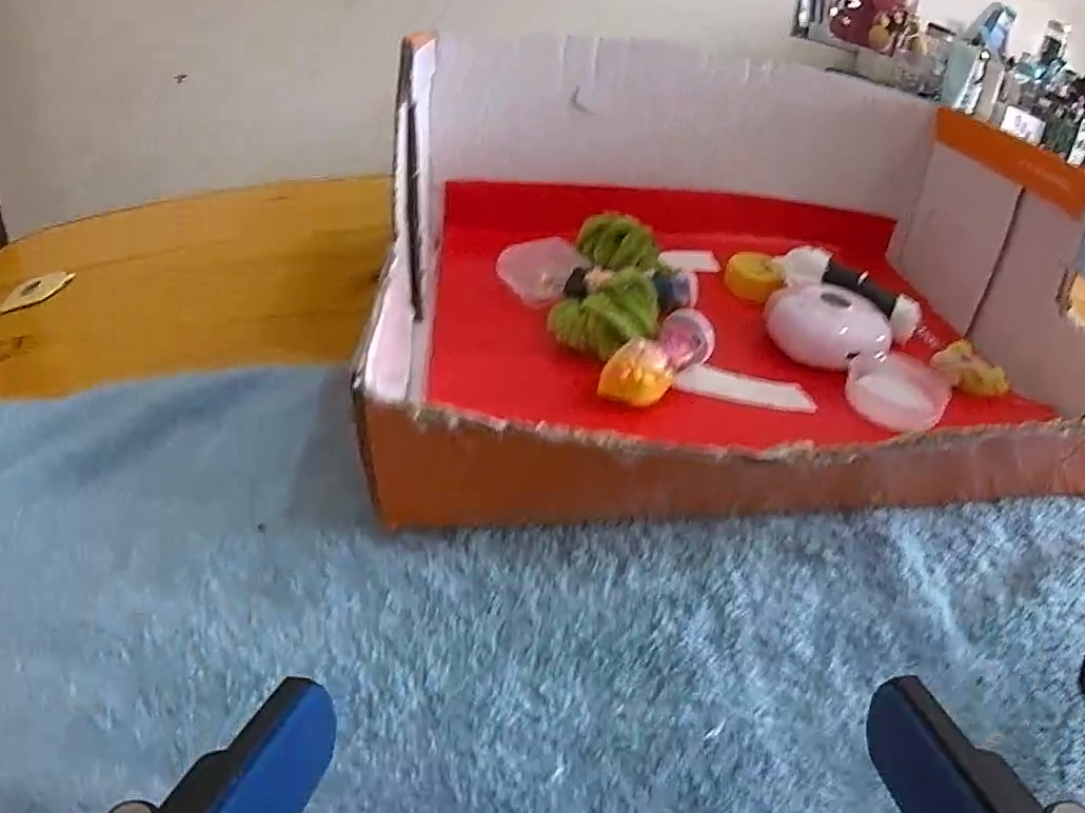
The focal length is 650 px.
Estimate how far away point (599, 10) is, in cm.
95.9
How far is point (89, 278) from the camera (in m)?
0.275
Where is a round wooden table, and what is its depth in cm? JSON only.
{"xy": [176, 271], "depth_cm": 28.0}
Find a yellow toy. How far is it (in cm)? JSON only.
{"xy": [635, 378], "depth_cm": 19.7}
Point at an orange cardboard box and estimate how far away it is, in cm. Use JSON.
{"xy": [705, 472], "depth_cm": 14.7}
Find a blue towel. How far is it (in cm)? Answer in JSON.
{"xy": [576, 608], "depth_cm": 15.7}
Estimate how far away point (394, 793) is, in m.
0.119
